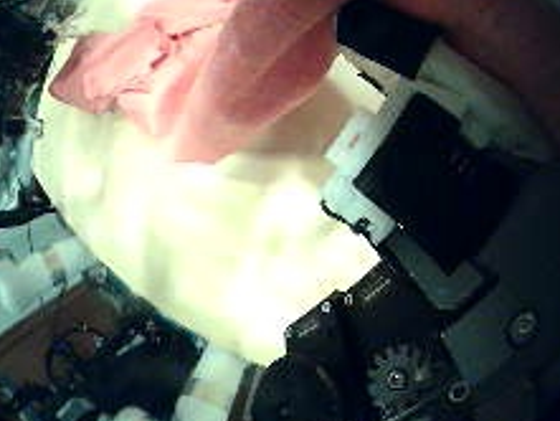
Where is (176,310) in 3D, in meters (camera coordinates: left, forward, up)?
(0.199, 0.322, -0.201)

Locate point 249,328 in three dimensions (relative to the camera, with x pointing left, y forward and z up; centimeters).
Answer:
(5.1, 30.5, -20.8)

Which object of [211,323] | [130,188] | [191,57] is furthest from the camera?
[211,323]

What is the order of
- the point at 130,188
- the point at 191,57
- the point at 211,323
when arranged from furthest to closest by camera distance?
the point at 211,323, the point at 130,188, the point at 191,57

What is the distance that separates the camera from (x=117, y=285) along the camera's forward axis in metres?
0.40

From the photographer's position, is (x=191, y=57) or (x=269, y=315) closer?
(x=191, y=57)

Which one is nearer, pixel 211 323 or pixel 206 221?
pixel 206 221

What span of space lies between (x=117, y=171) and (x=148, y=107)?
0.14 metres

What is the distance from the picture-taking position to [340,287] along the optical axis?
261 millimetres

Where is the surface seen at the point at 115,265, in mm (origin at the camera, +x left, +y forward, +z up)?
(351, 320, -127)

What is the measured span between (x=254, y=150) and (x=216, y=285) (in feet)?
0.71

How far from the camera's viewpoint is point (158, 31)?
0.16 m

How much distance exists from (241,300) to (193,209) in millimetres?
162

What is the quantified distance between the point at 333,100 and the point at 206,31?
7.71 inches

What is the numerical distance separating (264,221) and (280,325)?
0.18 meters

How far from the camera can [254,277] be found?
0.27m

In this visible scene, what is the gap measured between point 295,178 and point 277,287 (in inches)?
6.32

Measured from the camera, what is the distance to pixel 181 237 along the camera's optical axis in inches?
10.74

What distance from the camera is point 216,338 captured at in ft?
1.07

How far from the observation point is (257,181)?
235 mm

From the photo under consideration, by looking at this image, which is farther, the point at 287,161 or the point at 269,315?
the point at 269,315

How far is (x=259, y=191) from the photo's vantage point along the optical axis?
23.8cm

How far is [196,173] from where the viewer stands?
24.2cm
